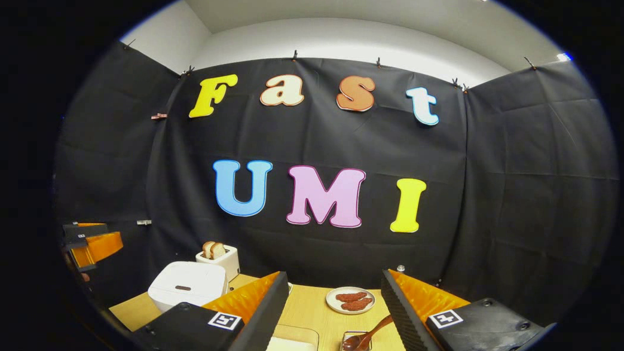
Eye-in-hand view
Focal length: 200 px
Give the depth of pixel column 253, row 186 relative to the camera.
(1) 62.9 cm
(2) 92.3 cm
2
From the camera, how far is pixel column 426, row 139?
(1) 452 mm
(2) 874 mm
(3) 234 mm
2
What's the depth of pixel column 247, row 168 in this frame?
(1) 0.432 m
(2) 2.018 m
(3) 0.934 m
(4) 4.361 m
3
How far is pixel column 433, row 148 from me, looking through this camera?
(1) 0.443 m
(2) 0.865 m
2
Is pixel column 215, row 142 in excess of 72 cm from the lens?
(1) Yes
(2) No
1
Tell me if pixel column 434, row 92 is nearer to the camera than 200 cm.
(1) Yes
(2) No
1
